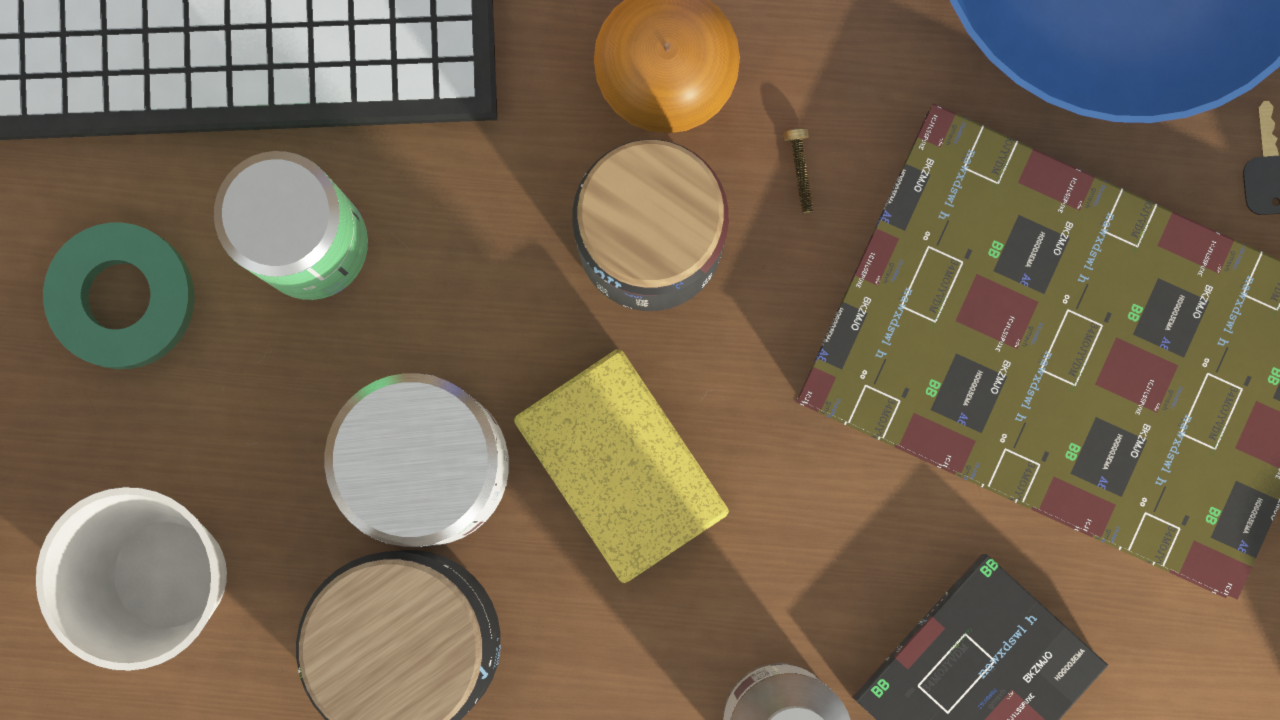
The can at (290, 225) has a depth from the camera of 4.0 ft.
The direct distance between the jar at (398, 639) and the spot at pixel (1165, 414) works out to 1.2 ft.
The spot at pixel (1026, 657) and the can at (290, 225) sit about 1.3 ft from each other.
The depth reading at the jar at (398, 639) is 4.1 ft.
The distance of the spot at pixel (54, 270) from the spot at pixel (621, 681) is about 1.1 ft.
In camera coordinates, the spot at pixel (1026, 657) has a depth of 4.4 ft.
